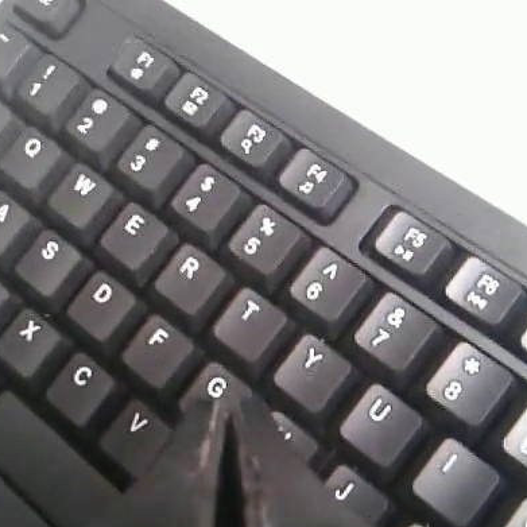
**Estimate depth: the keyboard at <127, 229>. Answer in a sentence.**
The scene depth at the keyboard at <127, 229> is 17.2 centimeters.

**Relative to the hand, does the keyboard at <127, 229> fall on the left or right? Answer in a sentence.**
Relative to my fingers, the keyboard at <127, 229> is on my left.

**From the end effector's own viewpoint, up or down to point at the keyboard at <127, 229>? Answer in a sentence.**
In my own camera frame, to point at the keyboard at <127, 229> I have to go up.

